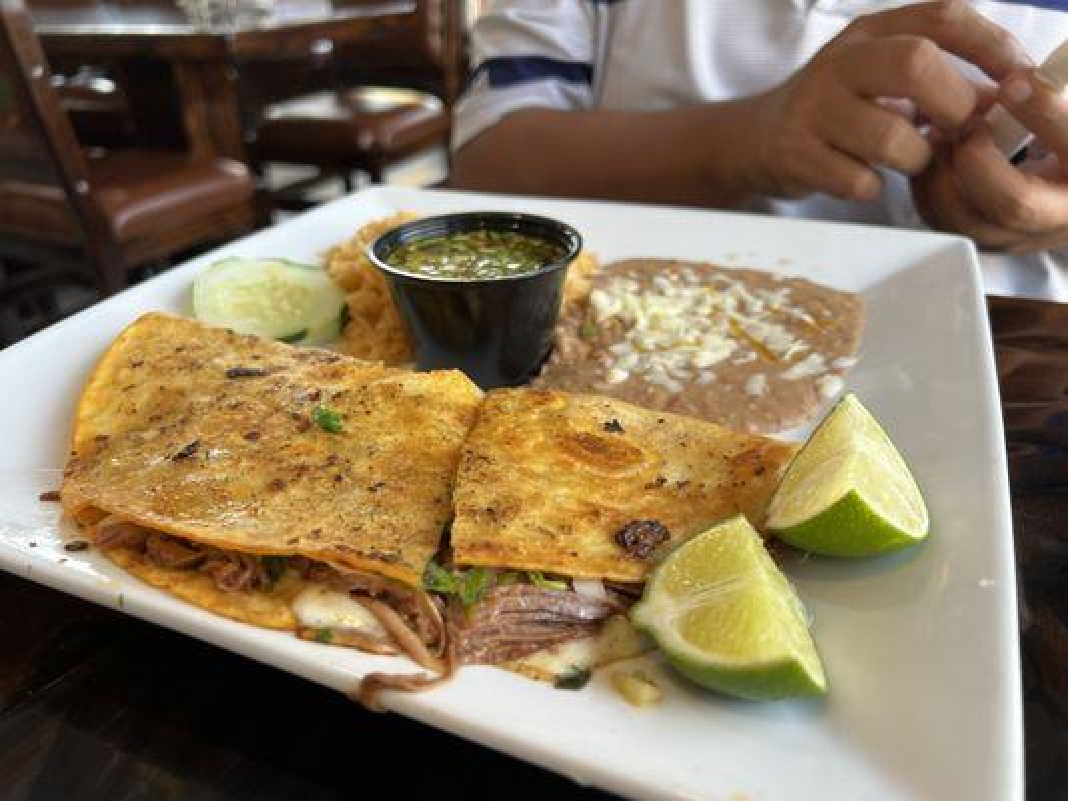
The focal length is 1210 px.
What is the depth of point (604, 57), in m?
0.598
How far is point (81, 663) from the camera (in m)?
0.301
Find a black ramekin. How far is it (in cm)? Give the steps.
Location: (479, 307)
Opposite edges: (371, 261), (556, 317)
Size in pixels = sqrt((556 - 371)^2 + (317 - 261)^2) = 193 px
Physical size ≈ 6.6 cm
Depth = focal length * physical size / size in pixels = 1210 * 6.6 / 193 = 41.4 cm
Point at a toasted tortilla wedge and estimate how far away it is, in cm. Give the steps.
Location: (265, 451)
Opposite edges: (77, 423), (453, 475)
Size in pixels = sqrt((453 - 77)^2 + (475 - 423)^2) = 380 px
Physical size ≈ 10.7 cm
Depth = focal length * physical size / size in pixels = 1210 * 10.7 / 380 = 34.1 cm
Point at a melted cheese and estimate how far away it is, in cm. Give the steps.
Location: (333, 611)
Opposite edges: (293, 599), (385, 631)
Size in pixels = sqrt((385 - 293)^2 + (631 - 599)^2) = 97 px
Physical size ≈ 2.4 cm
Depth = focal length * physical size / size in pixels = 1210 * 2.4 / 97 = 29.9 cm
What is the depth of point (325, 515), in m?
0.313
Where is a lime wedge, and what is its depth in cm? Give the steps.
Location: (730, 617)
Opposite edges: (670, 555), (806, 693)
Size in pixels = sqrt((806 - 670)^2 + (693 - 555)^2) = 194 px
Physical size ≈ 4.4 cm
Depth = focal length * physical size / size in pixels = 1210 * 4.4 / 194 = 27.4 cm
